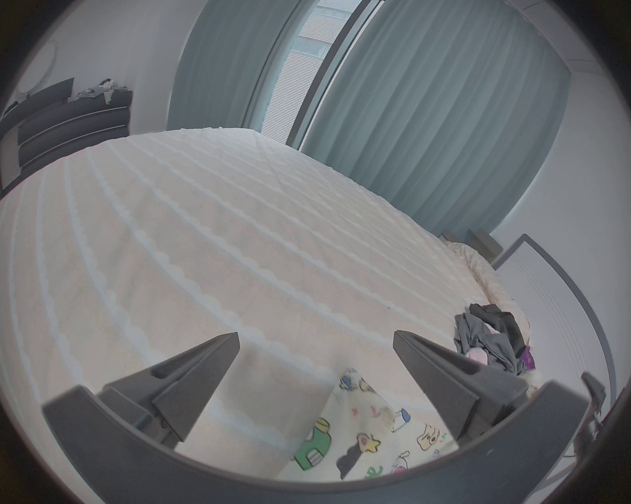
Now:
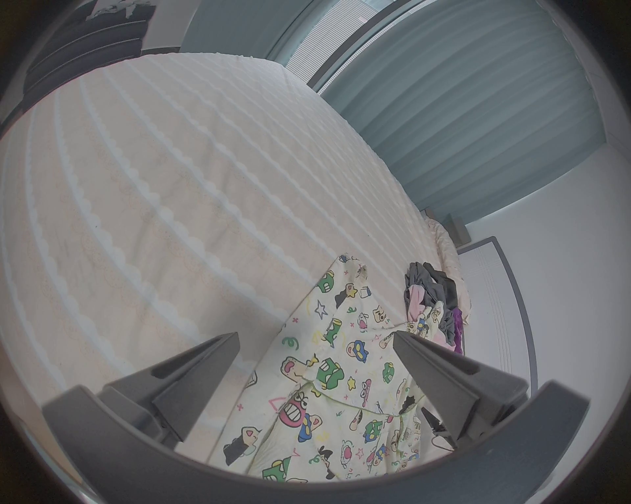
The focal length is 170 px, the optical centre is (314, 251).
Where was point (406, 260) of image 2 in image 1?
[448, 315]
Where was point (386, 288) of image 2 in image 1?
hidden
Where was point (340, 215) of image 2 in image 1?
[335, 292]
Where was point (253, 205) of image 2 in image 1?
[166, 323]
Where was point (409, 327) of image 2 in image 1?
hidden
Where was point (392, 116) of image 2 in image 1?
[377, 149]
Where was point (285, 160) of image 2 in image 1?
[236, 231]
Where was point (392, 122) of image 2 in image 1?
[379, 155]
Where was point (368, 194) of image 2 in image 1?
[374, 243]
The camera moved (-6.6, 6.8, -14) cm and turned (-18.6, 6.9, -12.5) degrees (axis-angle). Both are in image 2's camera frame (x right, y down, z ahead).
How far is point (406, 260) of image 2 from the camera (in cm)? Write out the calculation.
Same point in image 1: (448, 315)
Lens distortion: too large to triangulate
Estimated depth ≈ 55.7 cm
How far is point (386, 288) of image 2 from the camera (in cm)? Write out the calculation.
Same point in image 1: hidden, so can't triangulate
Estimated depth ≈ 40.3 cm
